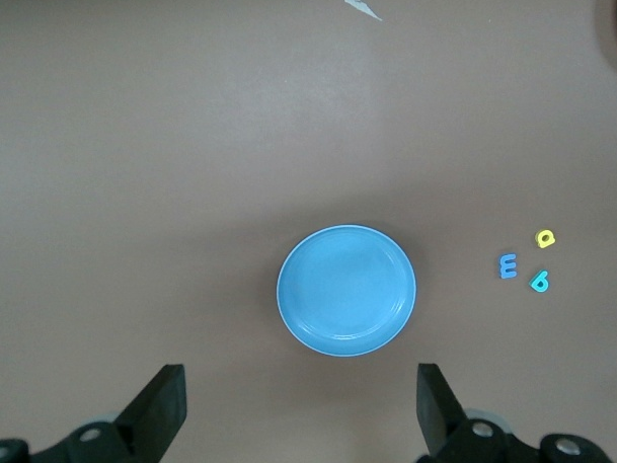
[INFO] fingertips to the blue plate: 413 millimetres
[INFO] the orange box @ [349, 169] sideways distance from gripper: no orange box in view
